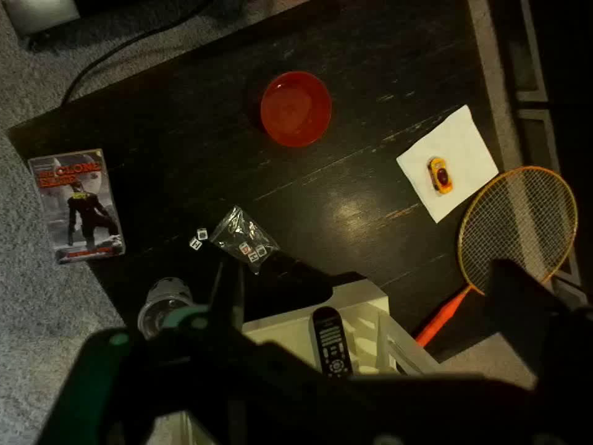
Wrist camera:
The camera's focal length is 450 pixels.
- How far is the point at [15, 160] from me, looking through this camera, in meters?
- 1.073 m
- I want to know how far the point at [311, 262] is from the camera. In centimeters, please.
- 88.5 cm
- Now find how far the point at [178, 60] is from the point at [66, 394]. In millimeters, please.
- 717 mm
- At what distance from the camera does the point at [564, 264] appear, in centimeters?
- 150.5 cm
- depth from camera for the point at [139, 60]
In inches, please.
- 43.0 in
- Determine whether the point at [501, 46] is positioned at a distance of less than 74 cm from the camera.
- no
